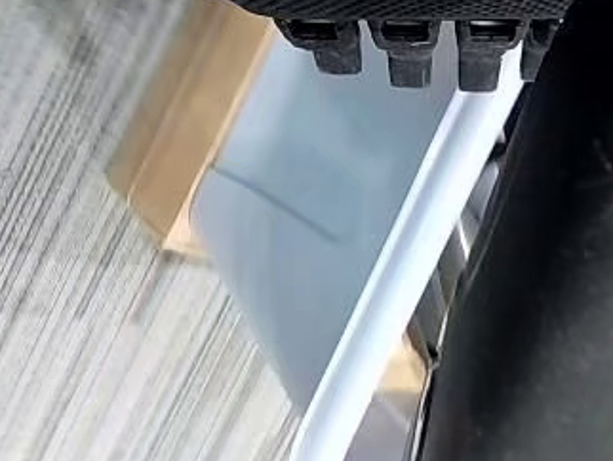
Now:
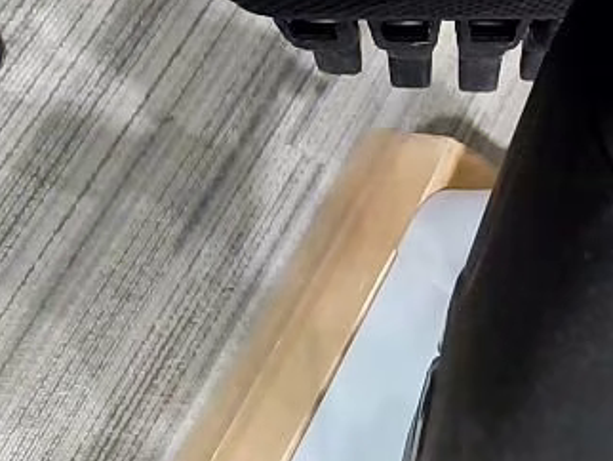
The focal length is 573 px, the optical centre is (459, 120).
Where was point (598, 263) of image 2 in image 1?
on the gripper
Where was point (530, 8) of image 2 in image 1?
on the gripper
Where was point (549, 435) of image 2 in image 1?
on the gripper
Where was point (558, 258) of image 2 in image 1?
on the gripper
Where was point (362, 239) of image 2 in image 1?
out of view
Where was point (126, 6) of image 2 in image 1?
out of view
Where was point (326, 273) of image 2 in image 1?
out of view
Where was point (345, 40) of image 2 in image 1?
on the gripper
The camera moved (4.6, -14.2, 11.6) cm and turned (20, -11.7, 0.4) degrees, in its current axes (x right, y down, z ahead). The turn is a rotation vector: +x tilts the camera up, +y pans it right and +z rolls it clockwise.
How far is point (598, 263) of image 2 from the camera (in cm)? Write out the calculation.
Match in image 1: it moves with the camera, so can't triangulate
Depth ≈ 6.3 cm
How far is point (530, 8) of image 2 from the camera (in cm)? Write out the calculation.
Match in image 1: it moves with the camera, so can't triangulate
Depth ≈ 9.6 cm
